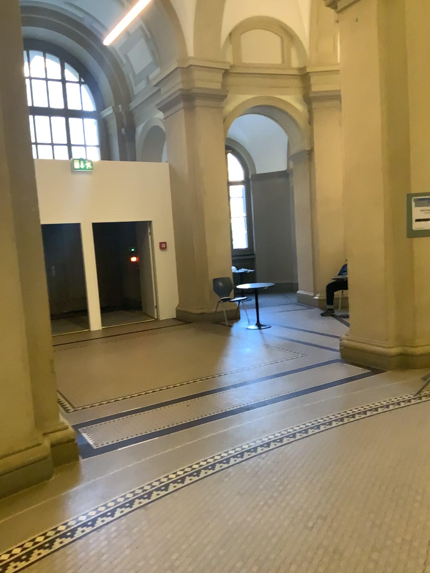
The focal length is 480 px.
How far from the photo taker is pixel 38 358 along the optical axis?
3312 millimetres

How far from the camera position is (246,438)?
11.9ft

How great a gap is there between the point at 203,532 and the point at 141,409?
1978 millimetres

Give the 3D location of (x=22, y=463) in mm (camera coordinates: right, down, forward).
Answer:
(-1247, 1193, 3096)

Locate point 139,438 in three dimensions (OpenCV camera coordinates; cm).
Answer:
(-59, 123, 370)

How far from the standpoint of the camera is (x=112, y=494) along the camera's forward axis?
115 inches

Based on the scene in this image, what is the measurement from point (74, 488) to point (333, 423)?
6.61ft

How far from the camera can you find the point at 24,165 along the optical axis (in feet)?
10.8

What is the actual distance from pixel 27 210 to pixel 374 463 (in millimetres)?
2889

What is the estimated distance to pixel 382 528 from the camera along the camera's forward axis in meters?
2.44

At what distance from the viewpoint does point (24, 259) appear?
3.19 metres

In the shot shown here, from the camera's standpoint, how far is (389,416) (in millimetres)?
3873

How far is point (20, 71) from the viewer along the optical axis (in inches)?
131

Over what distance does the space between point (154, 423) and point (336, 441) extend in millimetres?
1504

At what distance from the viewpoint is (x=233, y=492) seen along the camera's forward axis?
286 cm

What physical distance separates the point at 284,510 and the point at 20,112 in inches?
121

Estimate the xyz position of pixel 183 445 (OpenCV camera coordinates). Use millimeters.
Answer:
(-228, 1242, 3574)
